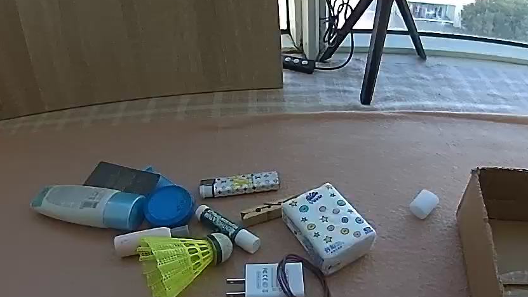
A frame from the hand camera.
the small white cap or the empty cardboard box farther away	The small white cap.
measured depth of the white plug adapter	29.9 cm.
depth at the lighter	39.4 cm.
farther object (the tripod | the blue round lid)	The tripod.
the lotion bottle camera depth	36.6 cm.
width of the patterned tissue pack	5.7 cm.
